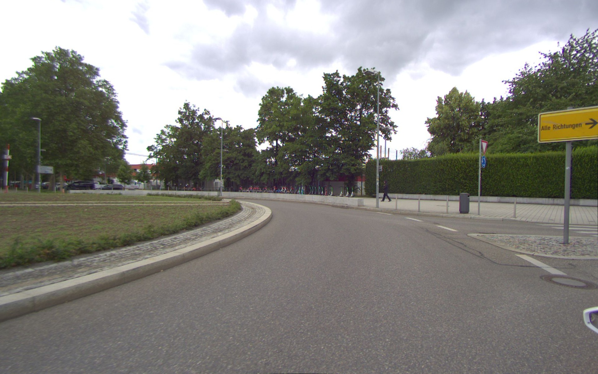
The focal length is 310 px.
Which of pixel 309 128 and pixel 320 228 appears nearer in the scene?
pixel 320 228

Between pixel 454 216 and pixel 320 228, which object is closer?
pixel 320 228

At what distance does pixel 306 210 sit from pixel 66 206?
972 cm

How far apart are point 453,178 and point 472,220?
15.9 metres

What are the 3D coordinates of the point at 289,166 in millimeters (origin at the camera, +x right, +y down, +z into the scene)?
(-1543, -2947, 41561)

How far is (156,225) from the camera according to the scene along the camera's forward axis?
7.29 m

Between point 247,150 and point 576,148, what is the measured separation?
125 ft

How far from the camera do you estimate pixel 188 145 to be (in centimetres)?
5633

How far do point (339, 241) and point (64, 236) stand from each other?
19.4 ft

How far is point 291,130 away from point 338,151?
7328 mm

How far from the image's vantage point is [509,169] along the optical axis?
982 inches

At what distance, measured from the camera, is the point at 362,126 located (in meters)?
32.6

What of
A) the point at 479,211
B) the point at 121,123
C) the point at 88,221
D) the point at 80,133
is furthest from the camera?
the point at 121,123

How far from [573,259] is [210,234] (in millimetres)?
7974

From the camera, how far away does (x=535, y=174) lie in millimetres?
23916

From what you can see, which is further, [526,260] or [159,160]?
[159,160]

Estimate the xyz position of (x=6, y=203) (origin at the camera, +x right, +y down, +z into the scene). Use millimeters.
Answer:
(-9655, 439, 10042)

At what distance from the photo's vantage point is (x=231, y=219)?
9925mm

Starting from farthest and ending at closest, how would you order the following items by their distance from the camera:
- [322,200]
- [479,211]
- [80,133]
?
[80,133]
[322,200]
[479,211]

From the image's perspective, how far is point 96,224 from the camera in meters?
7.61

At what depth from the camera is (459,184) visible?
1082 inches

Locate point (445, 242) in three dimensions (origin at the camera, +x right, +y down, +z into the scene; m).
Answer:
(3.70, 1.32, 7.85)

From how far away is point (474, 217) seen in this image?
1452cm
